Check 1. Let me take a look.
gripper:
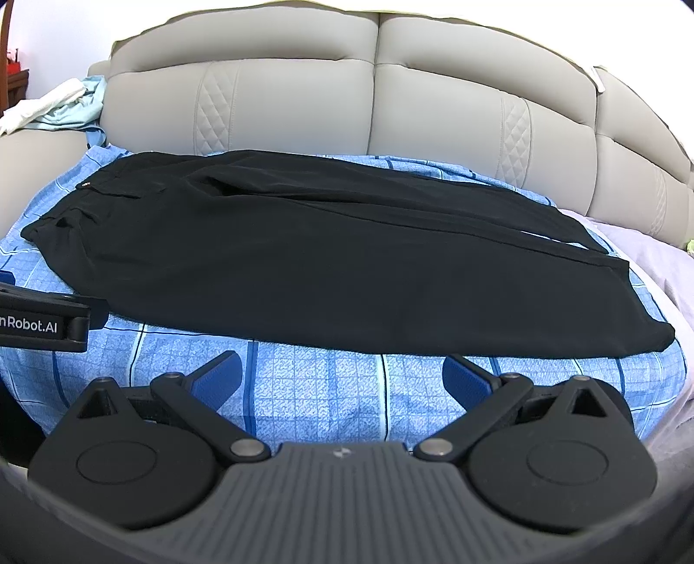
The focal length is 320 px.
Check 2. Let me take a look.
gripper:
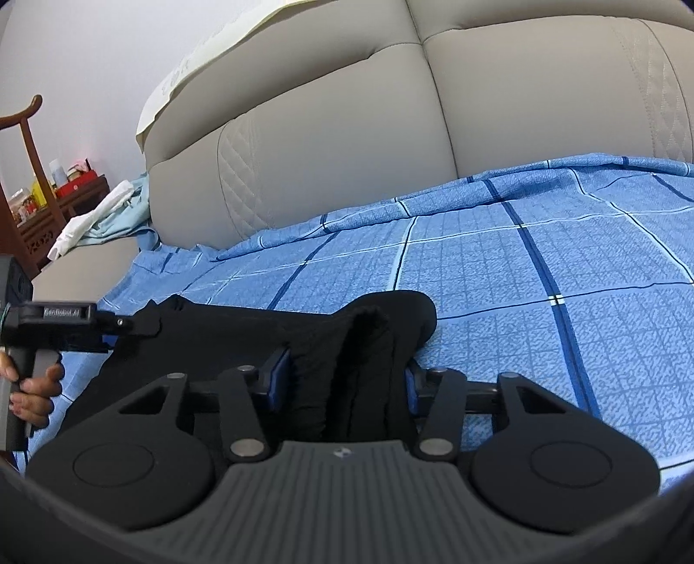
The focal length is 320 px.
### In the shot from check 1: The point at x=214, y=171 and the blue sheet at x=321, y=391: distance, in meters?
Roughly 0.335 metres in a straight line.

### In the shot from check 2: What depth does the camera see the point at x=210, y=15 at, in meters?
Close to 0.661 metres.

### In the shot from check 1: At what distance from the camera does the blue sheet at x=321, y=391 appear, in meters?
It's 0.220 metres away.

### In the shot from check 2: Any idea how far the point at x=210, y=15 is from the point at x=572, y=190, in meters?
Approximately 0.993 metres.

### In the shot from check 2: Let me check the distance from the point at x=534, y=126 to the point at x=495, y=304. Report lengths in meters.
Roughly 0.284 metres in a straight line.

